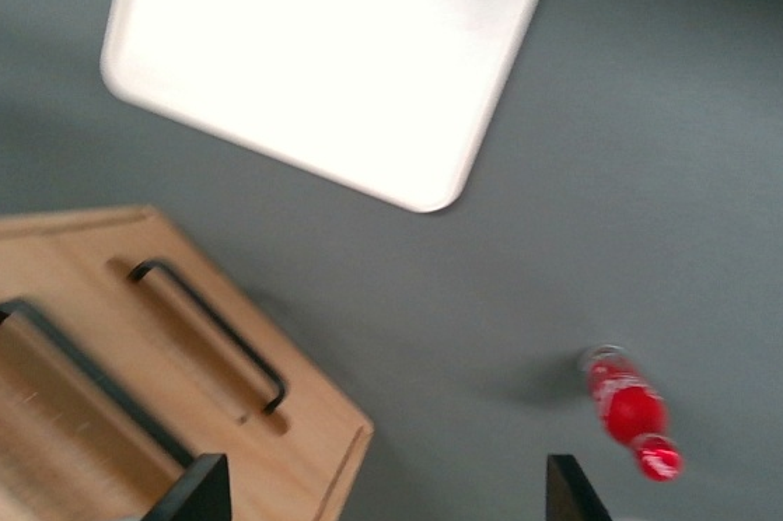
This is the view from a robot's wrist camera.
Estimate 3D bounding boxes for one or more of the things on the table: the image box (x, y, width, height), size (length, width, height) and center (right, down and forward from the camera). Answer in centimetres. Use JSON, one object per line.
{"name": "red soda bottle", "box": [581, 346, 101, 136], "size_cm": [4.7, 3.5, 19.0], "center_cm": [20.3, 12.2, 46.1]}

